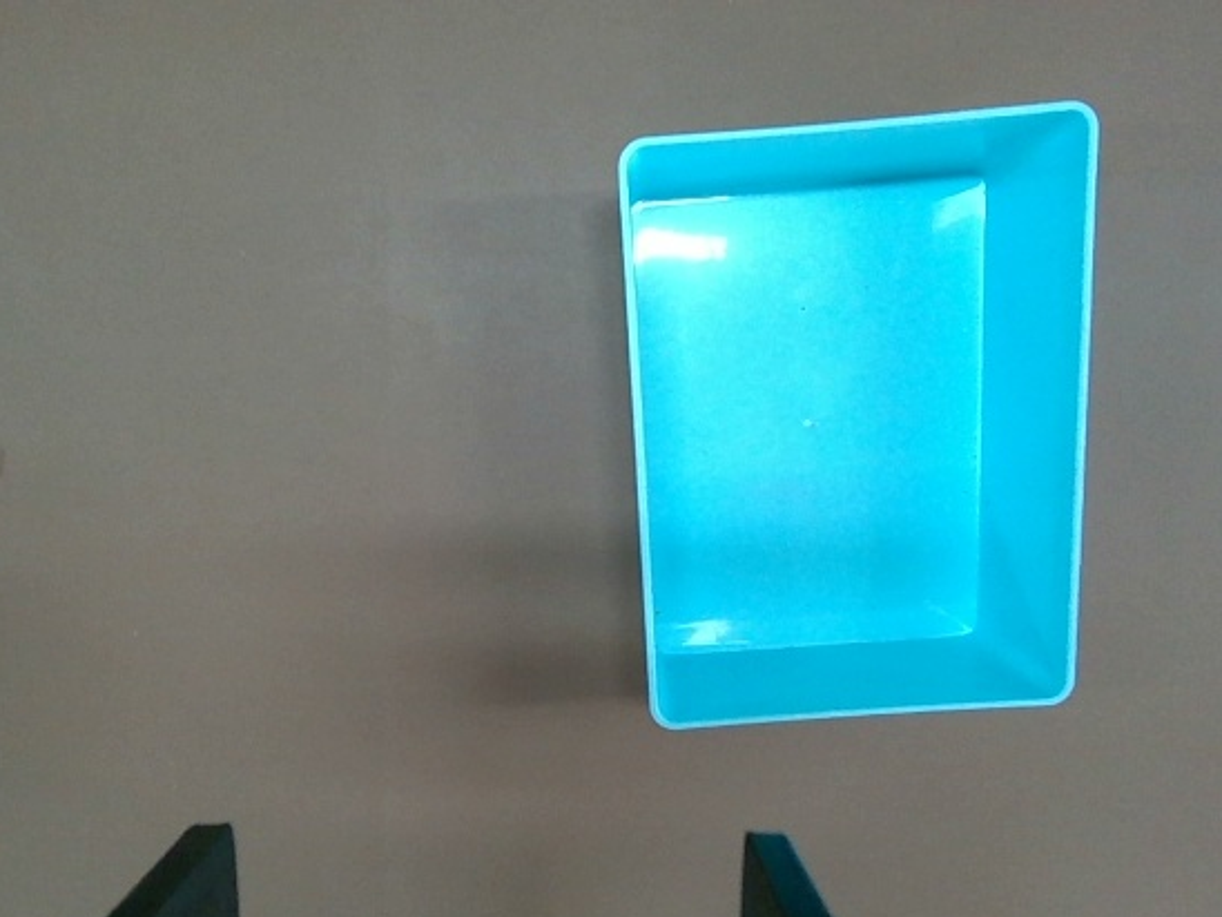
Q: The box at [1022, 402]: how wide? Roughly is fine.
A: 26cm
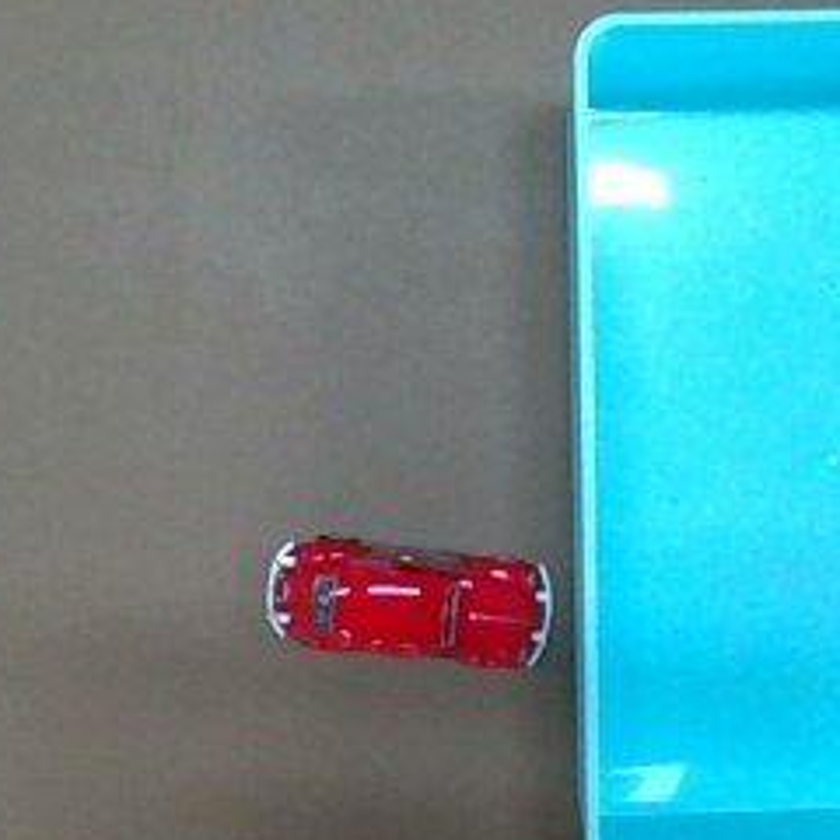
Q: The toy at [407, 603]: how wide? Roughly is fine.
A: 4cm
